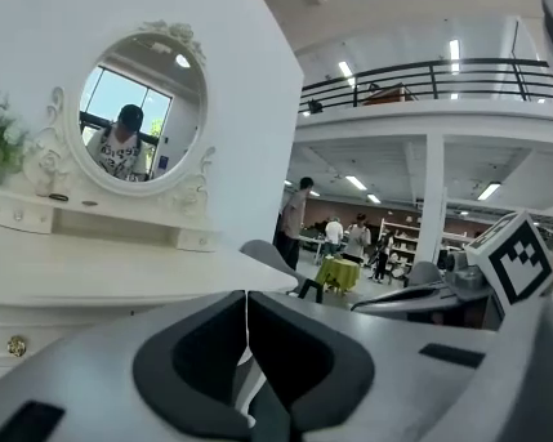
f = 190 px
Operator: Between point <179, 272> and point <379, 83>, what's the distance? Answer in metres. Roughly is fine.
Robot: roughly 3.75 m
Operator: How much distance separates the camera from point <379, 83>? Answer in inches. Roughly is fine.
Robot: roughly 103 in
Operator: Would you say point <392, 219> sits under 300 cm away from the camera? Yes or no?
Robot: no
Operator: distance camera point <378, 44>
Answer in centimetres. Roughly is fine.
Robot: roughly 299 cm
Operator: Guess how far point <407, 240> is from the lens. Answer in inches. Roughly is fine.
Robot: roughly 205 in
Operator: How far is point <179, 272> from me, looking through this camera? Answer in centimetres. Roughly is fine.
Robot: roughly 45 cm
